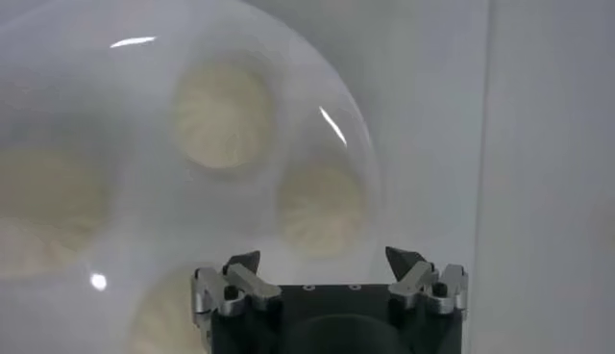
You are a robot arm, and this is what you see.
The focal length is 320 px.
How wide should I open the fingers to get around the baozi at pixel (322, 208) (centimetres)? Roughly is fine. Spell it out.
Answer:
Eight centimetres
